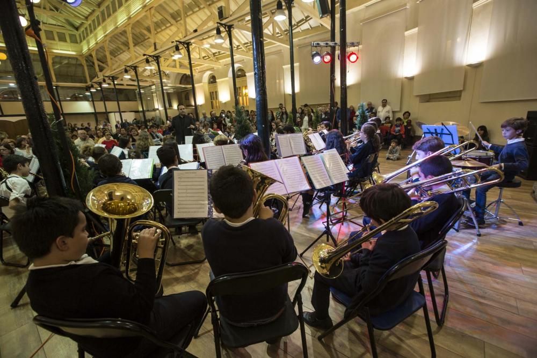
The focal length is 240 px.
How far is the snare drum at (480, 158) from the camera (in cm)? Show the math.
Edges: (467, 152), (492, 162)
Real size ≈ 39.1 cm
Apparent size = √((492 − 467)² + (162 − 152)²) = 27 px
Distance from the camera = focal length × real size ÷ apparent size = 240 × 39.1 ÷ 27 = 347.6 cm
